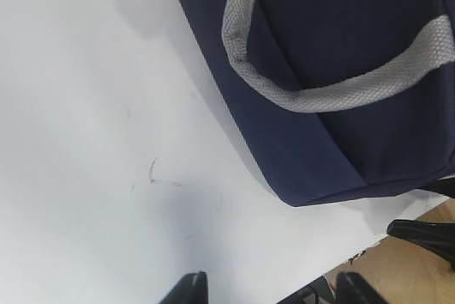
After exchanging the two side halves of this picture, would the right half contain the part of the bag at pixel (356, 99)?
no

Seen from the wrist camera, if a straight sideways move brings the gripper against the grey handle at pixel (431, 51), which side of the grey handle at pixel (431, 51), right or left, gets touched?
left

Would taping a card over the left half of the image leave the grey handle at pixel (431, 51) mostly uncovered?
yes

